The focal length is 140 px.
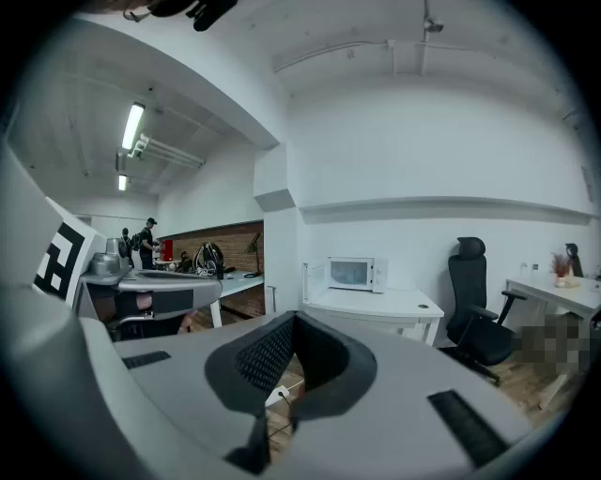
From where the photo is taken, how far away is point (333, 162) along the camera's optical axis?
1.198m

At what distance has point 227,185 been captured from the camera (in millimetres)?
1913

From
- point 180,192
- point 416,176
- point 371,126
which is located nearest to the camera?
point 416,176

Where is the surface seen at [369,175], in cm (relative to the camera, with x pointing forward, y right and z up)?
(106.3, 59.0, 54.9)

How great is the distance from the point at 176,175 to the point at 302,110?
3.912 m

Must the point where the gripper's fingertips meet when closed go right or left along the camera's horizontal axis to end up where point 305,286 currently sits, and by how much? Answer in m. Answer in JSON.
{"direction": "right", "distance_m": 0.042}

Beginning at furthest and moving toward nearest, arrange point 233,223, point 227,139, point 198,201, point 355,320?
point 198,201, point 227,139, point 233,223, point 355,320

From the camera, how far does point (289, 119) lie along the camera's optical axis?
141.3cm

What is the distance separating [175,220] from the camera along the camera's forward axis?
281.1 centimetres

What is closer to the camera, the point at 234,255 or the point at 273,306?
the point at 273,306

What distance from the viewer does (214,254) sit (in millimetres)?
1604

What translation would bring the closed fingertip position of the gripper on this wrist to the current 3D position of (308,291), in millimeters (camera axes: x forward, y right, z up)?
(665, 58, -231)

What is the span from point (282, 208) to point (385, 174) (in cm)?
99.4

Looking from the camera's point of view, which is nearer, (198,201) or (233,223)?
(233,223)

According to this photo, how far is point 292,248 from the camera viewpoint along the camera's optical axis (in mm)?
1337

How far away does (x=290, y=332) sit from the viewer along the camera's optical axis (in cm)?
9.6

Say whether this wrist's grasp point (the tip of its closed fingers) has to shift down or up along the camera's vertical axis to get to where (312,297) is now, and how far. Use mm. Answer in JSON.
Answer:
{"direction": "down", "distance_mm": 286}

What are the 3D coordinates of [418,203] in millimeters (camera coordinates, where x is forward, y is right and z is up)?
(1010, 1042, 324)

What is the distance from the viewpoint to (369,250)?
120.1 centimetres

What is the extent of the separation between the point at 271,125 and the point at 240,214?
1111 millimetres

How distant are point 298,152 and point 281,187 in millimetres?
492

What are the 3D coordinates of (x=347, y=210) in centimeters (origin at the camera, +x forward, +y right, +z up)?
(129.5, 46.1, 28.9)

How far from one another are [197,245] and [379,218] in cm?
298.2

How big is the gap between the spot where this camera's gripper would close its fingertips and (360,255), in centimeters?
126.3

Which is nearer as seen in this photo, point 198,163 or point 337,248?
point 337,248

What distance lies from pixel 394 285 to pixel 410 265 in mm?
222

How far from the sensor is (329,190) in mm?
1218
